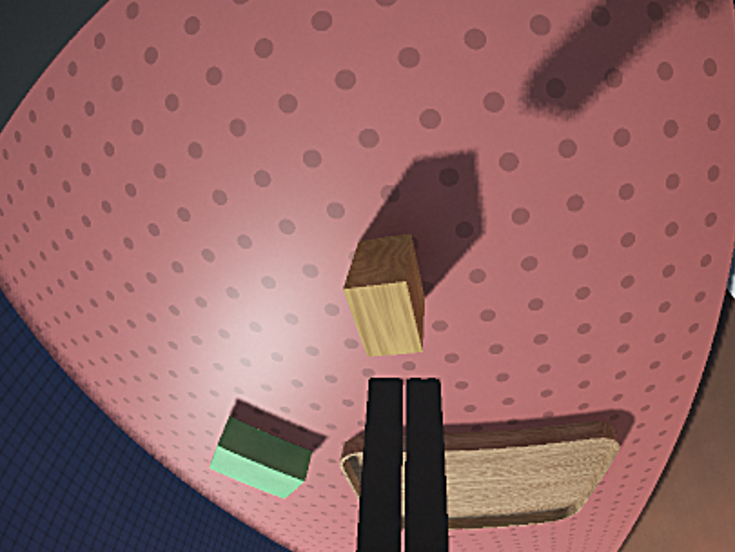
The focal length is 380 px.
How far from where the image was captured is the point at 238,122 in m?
0.17

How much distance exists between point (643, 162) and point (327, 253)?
0.17 meters

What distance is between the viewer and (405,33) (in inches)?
5.35

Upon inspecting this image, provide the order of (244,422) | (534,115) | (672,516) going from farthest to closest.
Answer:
(672,516)
(244,422)
(534,115)

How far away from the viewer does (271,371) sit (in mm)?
269

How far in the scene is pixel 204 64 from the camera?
15.2 centimetres

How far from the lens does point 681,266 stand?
17.1 cm

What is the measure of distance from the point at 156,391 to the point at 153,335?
0.09m

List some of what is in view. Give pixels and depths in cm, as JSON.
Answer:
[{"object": "tray", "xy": [512, 474], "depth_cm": 31.4}, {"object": "block", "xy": [387, 296], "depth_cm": 16.2}, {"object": "box", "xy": [260, 458], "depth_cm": 30.1}]

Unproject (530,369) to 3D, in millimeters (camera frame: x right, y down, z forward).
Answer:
(107, 62, 233)

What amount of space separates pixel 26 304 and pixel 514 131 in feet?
1.48

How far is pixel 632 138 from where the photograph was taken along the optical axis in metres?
0.14

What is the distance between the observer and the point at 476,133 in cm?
15.6

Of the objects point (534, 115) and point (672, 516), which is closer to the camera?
point (534, 115)

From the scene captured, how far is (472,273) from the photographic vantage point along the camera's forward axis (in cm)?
19.7

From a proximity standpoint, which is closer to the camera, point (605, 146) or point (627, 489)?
point (605, 146)

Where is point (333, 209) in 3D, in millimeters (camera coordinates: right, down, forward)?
(-17, -33, 188)

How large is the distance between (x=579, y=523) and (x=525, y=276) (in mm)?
460
